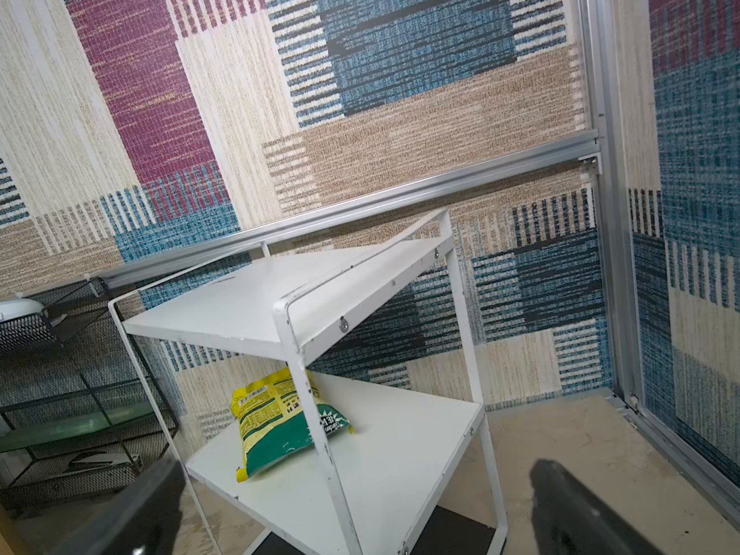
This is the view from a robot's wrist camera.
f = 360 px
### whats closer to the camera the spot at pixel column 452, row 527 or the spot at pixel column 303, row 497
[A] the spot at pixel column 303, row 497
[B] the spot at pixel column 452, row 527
A

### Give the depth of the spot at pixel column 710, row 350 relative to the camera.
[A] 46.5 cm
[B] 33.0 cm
A

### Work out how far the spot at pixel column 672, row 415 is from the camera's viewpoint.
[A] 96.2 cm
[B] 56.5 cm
B

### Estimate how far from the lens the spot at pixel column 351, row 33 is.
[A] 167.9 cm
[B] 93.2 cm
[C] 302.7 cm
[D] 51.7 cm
D

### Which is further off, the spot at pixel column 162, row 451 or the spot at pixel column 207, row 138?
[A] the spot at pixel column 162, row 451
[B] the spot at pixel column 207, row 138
A

